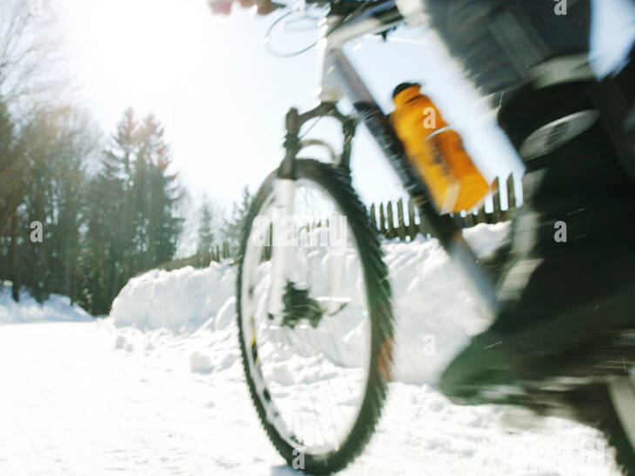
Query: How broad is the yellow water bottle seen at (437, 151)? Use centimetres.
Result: roughly 7.1 centimetres
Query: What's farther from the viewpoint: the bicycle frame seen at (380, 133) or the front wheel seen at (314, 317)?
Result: the front wheel
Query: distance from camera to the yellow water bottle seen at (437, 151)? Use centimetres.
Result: roughly 83.1 centimetres
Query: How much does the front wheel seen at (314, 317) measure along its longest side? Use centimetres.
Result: roughly 68.0 centimetres
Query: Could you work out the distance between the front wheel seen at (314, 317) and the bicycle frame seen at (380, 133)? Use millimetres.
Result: roughly 468 millimetres
